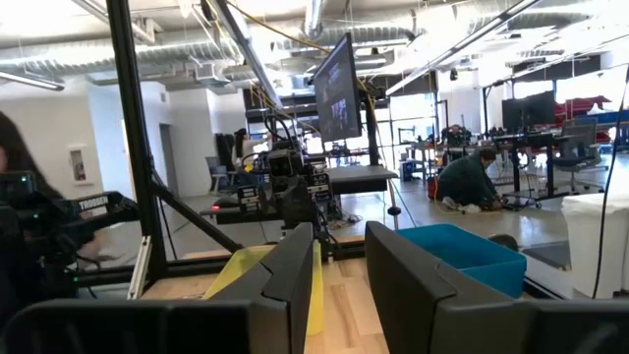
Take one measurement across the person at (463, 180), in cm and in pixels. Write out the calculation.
Actual size ~ 59.0 cm
Opposite edges: (439, 183), (489, 178)
Size in pixels = sqrt((489 - 439)**2 + (183 - 178)**2) = 50 px
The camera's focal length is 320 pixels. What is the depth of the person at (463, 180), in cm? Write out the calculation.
Distance from the camera = focal length * actual size / size in pixels = 320 * 59.0 / 50 = 377.6 cm
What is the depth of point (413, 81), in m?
4.898
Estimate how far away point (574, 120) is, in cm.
373.5
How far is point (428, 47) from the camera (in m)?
4.552
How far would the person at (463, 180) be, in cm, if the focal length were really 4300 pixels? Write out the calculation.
Distance from the camera = focal length * actual size / size in pixels = 4300 * 59.0 / 50 = 5074.0 cm
